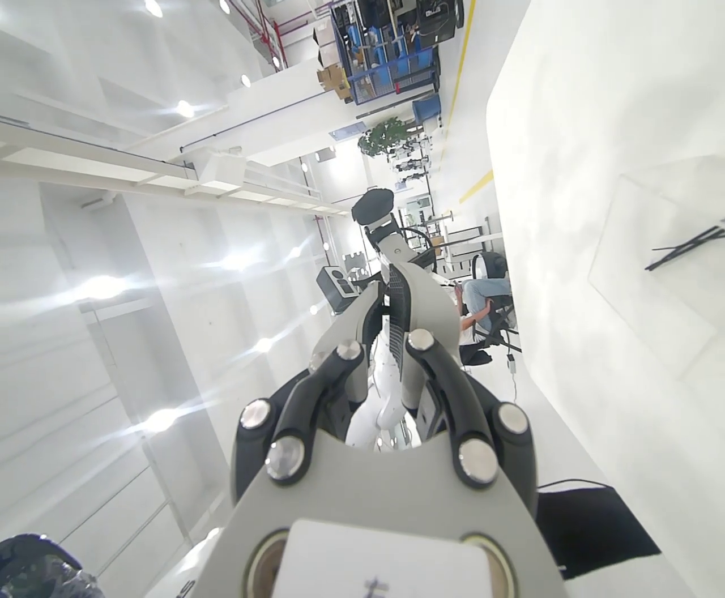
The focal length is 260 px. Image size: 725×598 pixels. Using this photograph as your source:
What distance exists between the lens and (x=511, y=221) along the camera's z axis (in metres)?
0.478

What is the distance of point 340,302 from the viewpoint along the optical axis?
0.334m

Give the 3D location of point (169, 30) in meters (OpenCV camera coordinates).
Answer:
(-3.328, -3.868, 3.884)

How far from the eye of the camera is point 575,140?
257 mm

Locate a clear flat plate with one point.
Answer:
(651, 282)

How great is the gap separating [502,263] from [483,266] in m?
0.196

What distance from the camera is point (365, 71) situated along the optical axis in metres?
3.935

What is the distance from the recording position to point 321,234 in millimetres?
6587

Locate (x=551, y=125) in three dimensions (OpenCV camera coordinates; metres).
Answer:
(0.197, -0.181, 0.297)

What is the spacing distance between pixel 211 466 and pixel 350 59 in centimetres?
661.8

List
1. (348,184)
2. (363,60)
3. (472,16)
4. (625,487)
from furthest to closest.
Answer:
(348,184) → (363,60) → (472,16) → (625,487)

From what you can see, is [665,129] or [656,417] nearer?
[665,129]

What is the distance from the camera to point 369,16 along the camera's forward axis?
3.597 metres

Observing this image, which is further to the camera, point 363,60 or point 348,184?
point 348,184

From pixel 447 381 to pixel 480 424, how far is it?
0.046ft

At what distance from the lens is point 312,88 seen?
4.213 meters

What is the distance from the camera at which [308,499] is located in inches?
2.11

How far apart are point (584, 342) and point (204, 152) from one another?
5.467m
